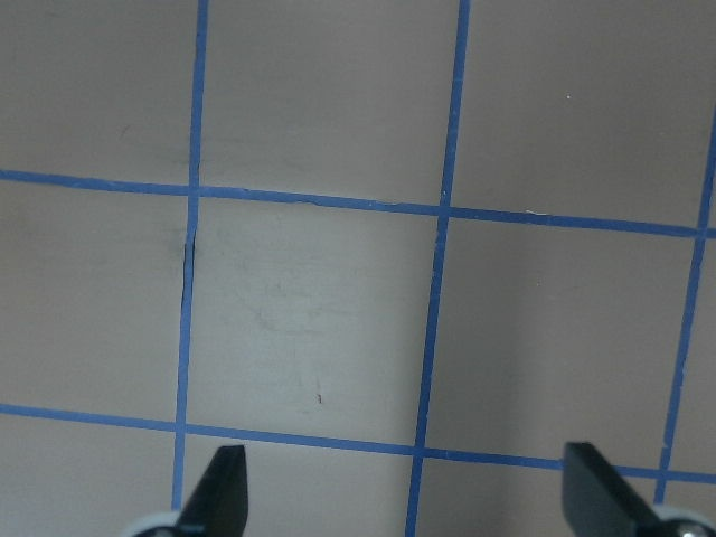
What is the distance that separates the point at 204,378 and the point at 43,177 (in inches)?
9.91

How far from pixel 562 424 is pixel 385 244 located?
24.8cm

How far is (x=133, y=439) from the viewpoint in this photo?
0.526 m

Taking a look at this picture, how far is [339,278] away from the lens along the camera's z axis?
502mm

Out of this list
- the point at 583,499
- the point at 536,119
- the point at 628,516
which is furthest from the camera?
the point at 536,119

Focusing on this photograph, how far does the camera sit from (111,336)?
516 mm

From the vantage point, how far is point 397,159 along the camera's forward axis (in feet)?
1.601

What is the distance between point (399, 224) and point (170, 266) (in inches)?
8.97

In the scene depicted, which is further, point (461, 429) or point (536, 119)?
point (461, 429)

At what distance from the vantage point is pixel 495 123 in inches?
18.95

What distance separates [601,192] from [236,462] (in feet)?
1.473

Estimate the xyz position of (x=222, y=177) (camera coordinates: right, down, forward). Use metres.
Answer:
(-0.135, -0.086, 0.496)

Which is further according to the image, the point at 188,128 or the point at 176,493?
the point at 176,493

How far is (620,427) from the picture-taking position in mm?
505

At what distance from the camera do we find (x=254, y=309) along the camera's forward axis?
50.8 cm

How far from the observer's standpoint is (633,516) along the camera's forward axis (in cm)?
11.0

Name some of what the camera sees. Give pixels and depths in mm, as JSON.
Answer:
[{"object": "thin dark slit", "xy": [185, 255], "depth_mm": 505}, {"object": "table", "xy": [558, 102], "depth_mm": 477}]

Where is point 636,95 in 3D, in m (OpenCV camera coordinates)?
(0.251, -0.158, 0.474)
